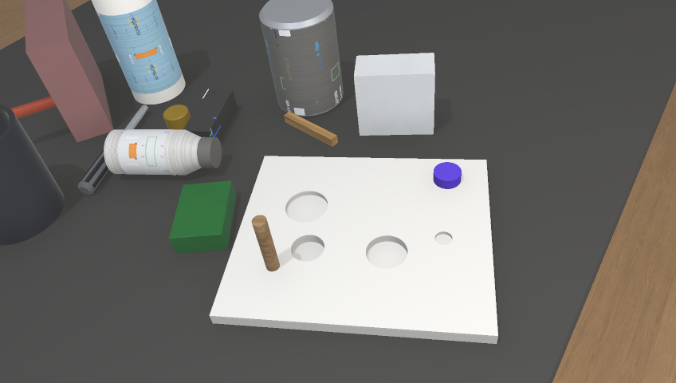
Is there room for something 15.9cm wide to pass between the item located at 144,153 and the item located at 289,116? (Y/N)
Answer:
N
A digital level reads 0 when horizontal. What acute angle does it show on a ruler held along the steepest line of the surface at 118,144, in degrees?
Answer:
approx. 30 deg
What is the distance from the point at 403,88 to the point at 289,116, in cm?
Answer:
approx. 13.2cm
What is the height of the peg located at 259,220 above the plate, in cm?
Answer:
approx. 5.5cm
